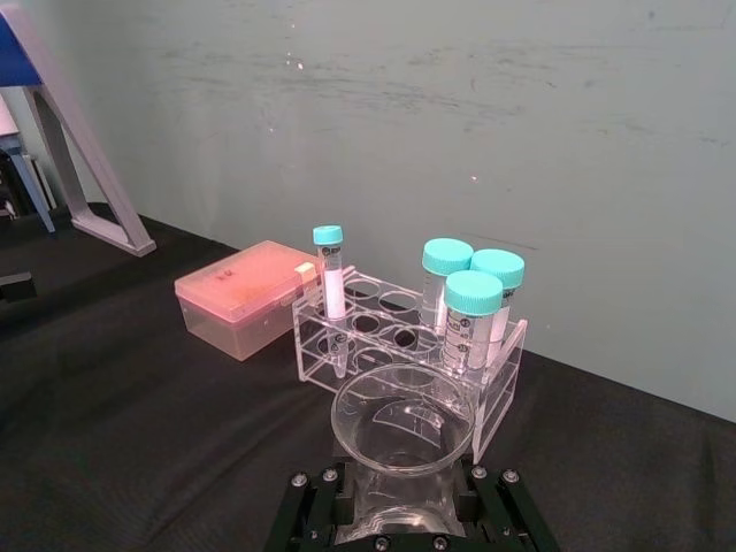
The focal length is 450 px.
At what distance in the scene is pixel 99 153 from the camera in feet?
1.707

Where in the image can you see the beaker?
(404, 416)

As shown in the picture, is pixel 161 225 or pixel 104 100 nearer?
pixel 161 225

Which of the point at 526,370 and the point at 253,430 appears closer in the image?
the point at 253,430

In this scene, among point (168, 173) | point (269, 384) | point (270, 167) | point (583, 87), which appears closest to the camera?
point (269, 384)

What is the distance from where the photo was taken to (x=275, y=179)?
90.2 cm

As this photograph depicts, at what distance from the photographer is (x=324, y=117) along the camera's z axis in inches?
30.25

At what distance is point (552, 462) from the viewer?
0.999 ft

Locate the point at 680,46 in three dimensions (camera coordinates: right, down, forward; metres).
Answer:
(0.332, -0.245, 0.476)

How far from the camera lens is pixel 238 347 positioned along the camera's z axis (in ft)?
1.269

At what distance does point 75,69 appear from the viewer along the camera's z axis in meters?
1.139

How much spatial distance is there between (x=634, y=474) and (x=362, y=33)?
641mm

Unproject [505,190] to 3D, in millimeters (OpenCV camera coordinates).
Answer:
(197, -124, 646)

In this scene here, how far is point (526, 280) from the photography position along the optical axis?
2.257ft

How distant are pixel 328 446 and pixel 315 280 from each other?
0.168 metres

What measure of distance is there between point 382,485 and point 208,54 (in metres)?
0.923

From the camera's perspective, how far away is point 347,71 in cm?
70.7

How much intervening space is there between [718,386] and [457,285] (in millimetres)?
551
